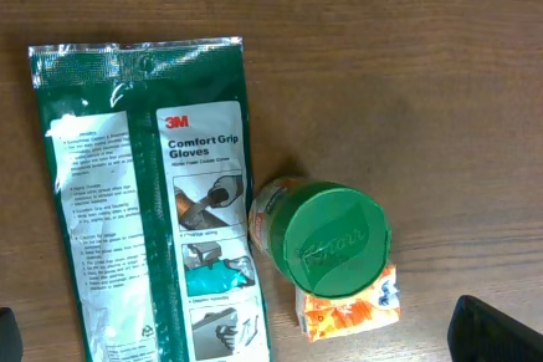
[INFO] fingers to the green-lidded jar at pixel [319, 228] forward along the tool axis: 0.12 meters.
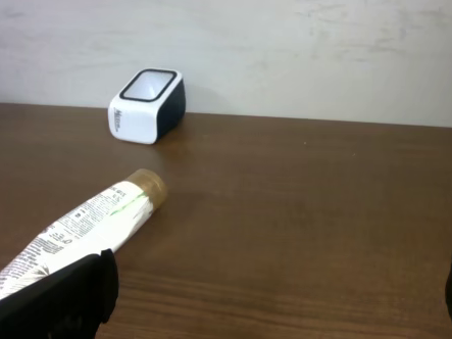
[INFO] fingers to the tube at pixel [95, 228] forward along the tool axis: 0.18 meters.
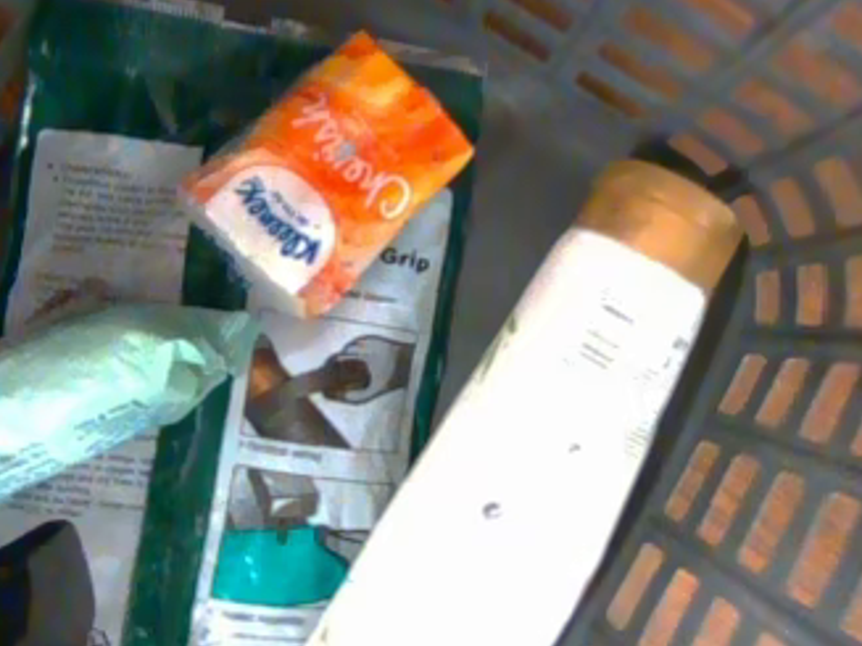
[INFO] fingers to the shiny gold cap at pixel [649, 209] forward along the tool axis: 0.17 meters.
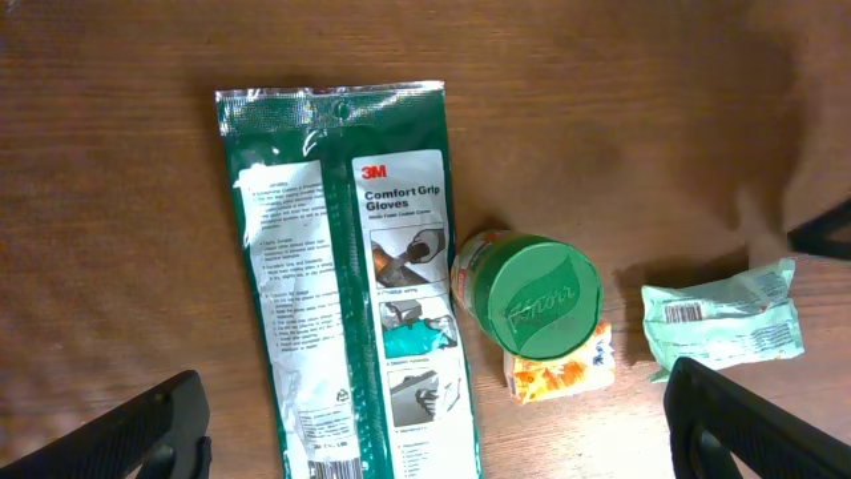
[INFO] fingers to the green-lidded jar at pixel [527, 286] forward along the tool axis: 0.12 meters.
